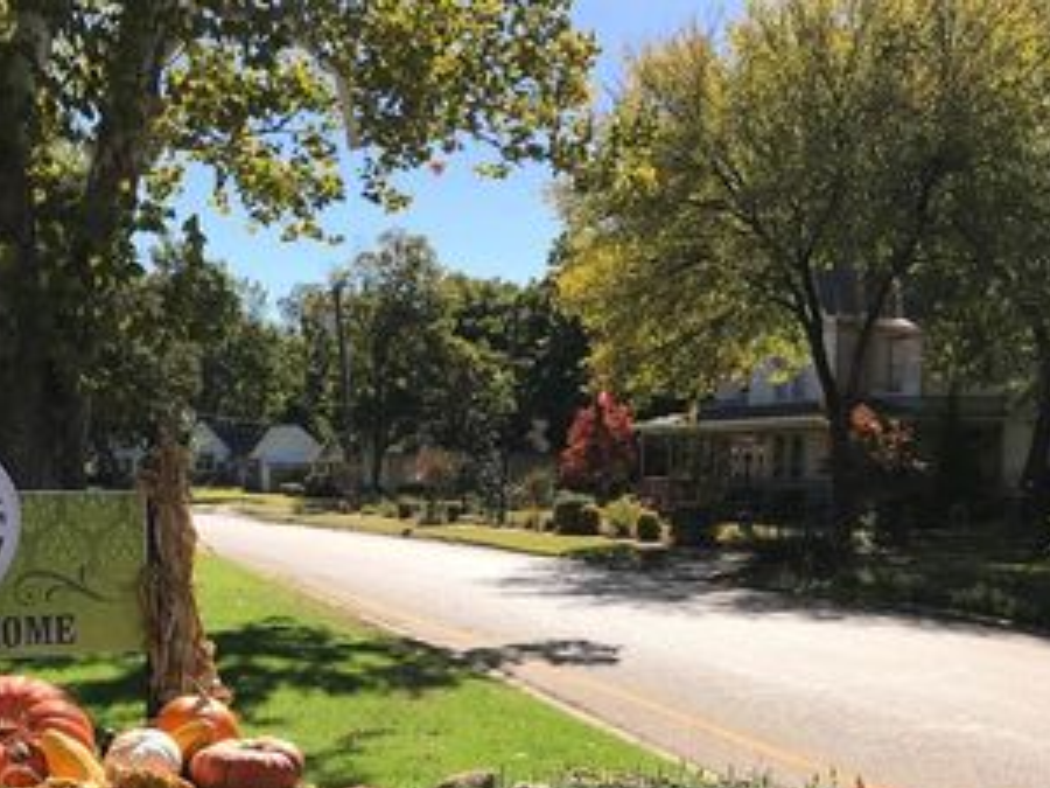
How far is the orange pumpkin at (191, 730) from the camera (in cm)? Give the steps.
Endpoints: (162, 731), (226, 703)
Physical span ≈ 29.1 cm
Apparent span = √((226 − 162)² + (731 − 703)²) = 70 px
Focal length ≈ 1510 px
Depth = focal length × physical span ÷ apparent span = 1510 × 29.1 ÷ 70 = 627.7 cm
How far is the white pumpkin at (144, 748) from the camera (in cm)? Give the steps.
Endpoints: (104, 754), (183, 759)
Physical span ≈ 30.3 cm
Apparent span = √((183 − 104)² + (759 − 754)²) = 79 px
Depth = focal length × physical span ÷ apparent span = 1510 × 30.3 ÷ 79 = 579.2 cm
